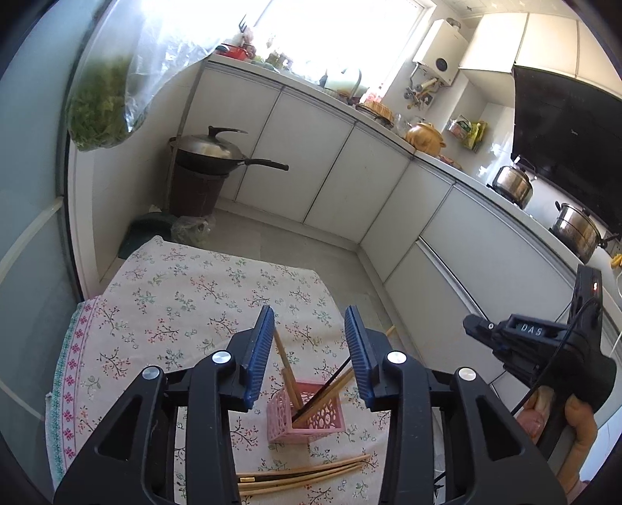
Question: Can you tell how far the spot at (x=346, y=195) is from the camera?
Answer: About 130.1 centimeters.

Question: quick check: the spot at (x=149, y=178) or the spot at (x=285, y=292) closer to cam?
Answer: The spot at (x=285, y=292).

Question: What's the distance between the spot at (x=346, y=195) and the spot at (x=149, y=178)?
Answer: About 100.5 centimeters.

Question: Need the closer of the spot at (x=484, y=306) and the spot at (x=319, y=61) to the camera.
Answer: The spot at (x=484, y=306).

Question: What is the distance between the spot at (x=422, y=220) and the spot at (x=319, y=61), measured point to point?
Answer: About 129.6 centimeters.

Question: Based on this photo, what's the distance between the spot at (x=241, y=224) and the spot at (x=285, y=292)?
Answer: About 79.4 centimeters.

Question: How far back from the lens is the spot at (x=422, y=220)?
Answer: About 106.0 centimeters.

